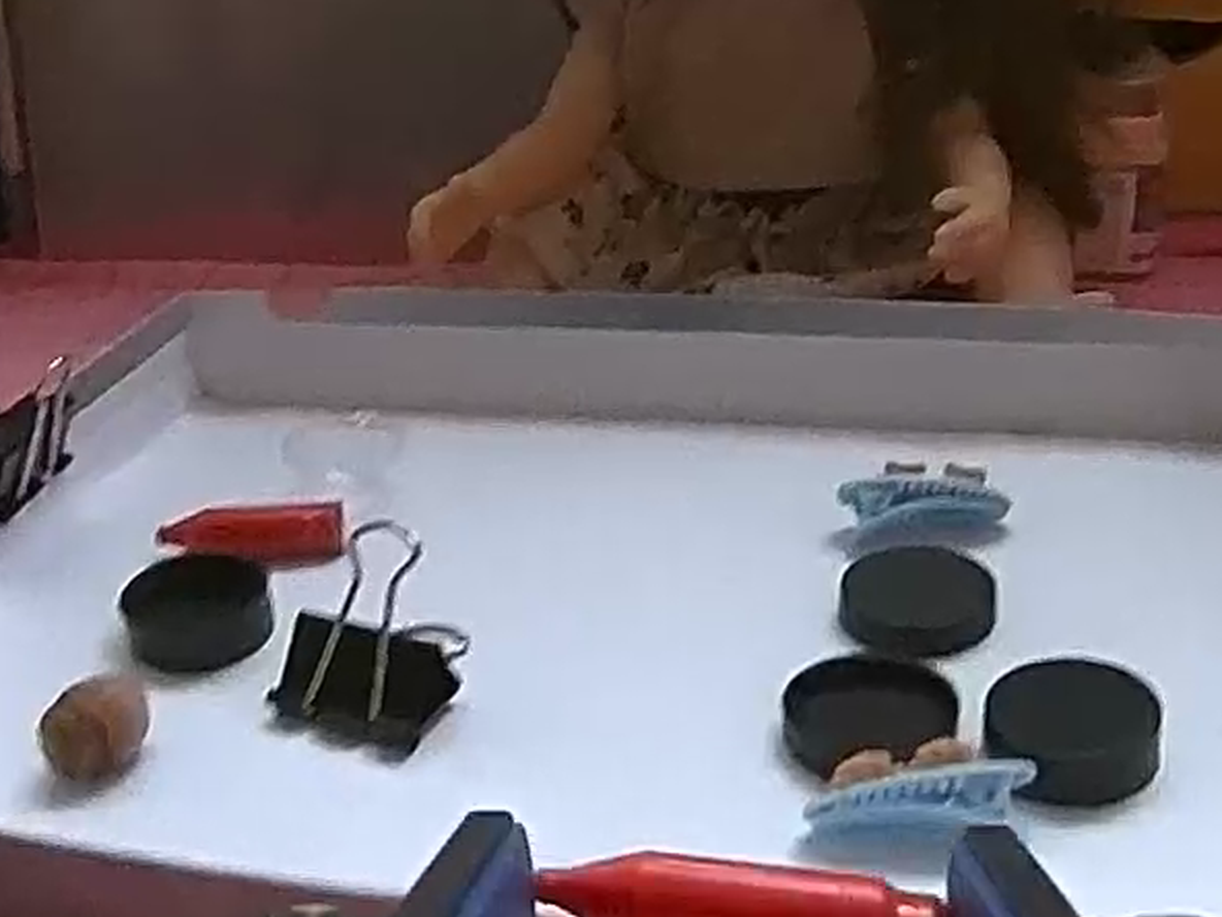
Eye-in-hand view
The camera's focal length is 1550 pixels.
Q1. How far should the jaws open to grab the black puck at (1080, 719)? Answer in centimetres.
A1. Approximately 3.2 centimetres.

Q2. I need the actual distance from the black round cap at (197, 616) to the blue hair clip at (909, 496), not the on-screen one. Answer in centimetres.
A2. Approximately 15.8 centimetres.

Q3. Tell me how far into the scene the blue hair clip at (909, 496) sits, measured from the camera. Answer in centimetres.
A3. Approximately 34.6 centimetres.

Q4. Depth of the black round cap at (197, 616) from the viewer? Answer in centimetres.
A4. Approximately 31.1 centimetres.

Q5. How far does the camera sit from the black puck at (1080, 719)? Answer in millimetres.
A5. Approximately 273 millimetres.

